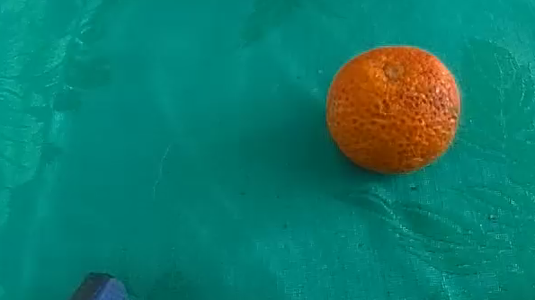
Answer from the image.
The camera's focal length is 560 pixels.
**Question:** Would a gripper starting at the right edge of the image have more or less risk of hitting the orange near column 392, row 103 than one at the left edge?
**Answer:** more

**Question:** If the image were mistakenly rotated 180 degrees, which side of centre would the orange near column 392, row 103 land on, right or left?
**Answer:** left

